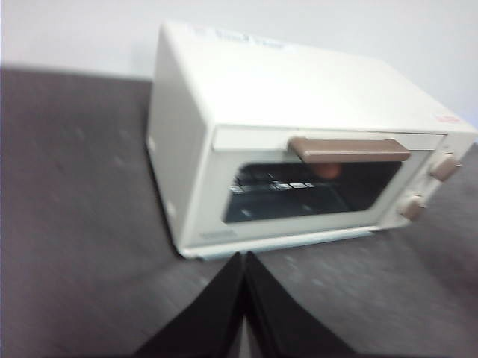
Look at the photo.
fingertip-to-handle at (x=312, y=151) lateral offset ... Right by 0.059 metres
